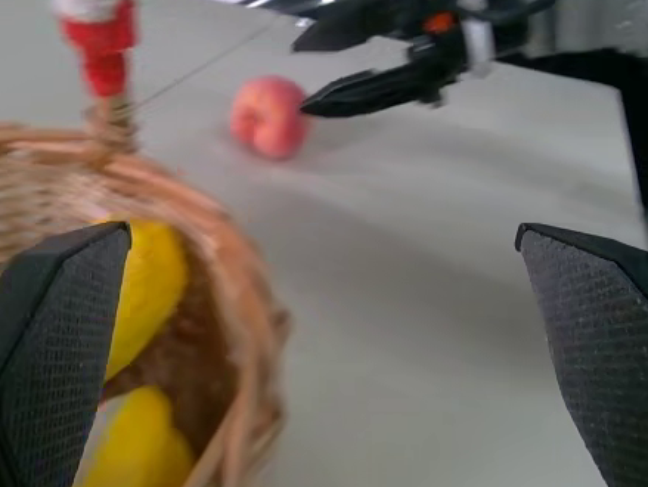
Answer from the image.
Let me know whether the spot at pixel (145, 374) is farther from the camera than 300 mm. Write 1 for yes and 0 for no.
0
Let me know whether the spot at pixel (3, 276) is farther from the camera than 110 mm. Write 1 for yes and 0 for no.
0
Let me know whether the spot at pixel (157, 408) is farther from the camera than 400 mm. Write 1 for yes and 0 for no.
0
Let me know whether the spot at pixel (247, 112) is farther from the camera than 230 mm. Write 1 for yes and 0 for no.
1
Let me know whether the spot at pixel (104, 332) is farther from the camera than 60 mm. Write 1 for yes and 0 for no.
1
